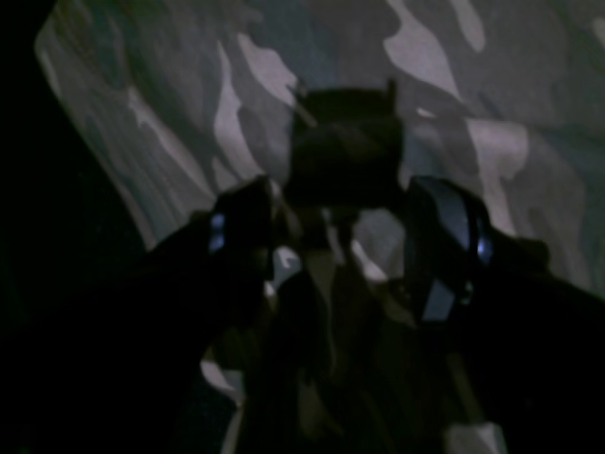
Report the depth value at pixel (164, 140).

Roughly 12.4 cm

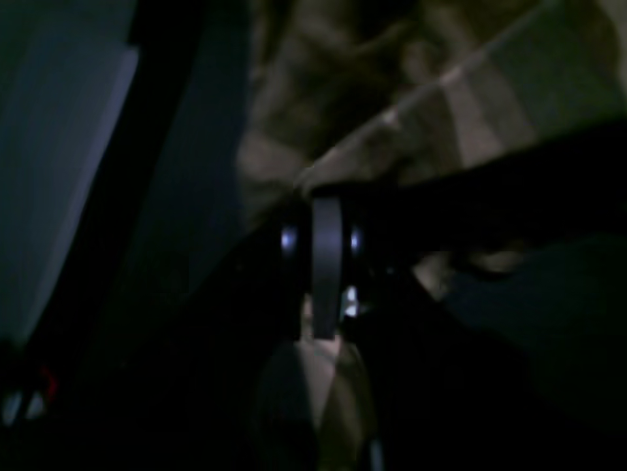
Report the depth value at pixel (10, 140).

Roughly 48.5 cm

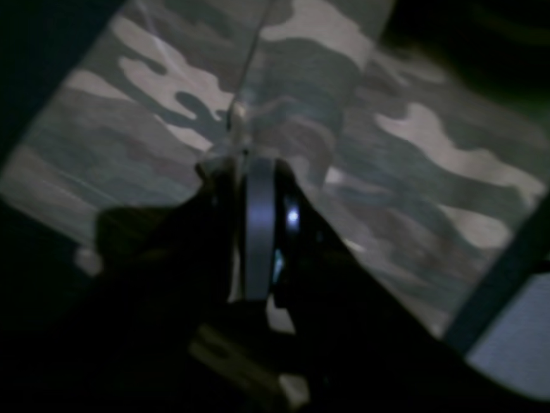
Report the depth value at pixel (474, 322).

Roughly 16.1 cm

